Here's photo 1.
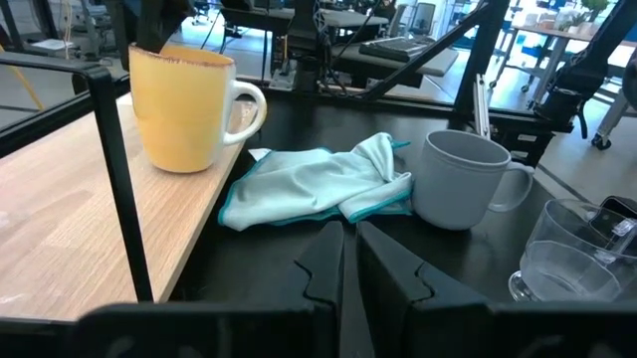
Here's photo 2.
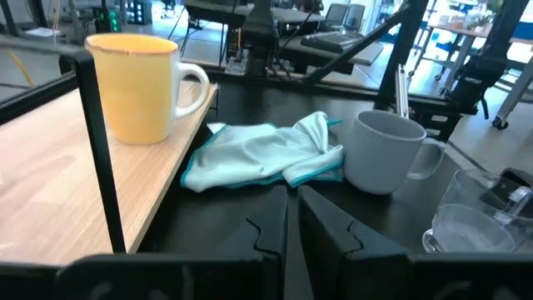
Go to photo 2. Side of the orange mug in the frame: left.
